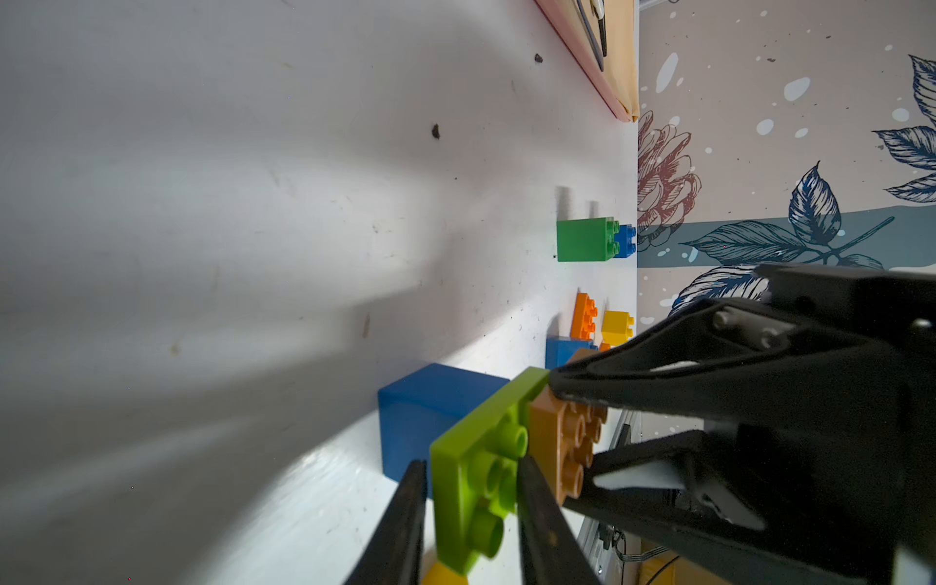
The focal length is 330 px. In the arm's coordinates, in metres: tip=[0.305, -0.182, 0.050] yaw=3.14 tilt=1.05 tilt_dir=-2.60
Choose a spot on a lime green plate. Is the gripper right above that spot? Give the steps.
Lime green plate: at (481, 457)
Where the gripper would land: (466, 471)
Error right in the picture ≈ -0.005 m, ignoring height (the point only appears right of the landing spot because of the viewpoint)
Error up in the picture ≈ 0.008 m
Picture right, in the arm's axes = (cos(yaw), sin(yaw)) = (cos(3.14), sin(3.14)) = (-1.000, 0.002)
Picture up, in the arm's axes = (-sin(yaw), cos(yaw)) = (-0.002, -1.000)
Move = error right × picture right + error up × picture up = -0.005 × (-1.000, 0.002) + 0.008 × (-0.002, -1.000) = (0.005, -0.008) m
New position = tip + move = (0.305, -0.182) + (0.005, -0.008) = (0.310, -0.190) m
Length of the move = √(0.005² + (-0.008)²) = 0.009 m
Lined up (within 0.02 m)? 0.009 < 0.02, so yes
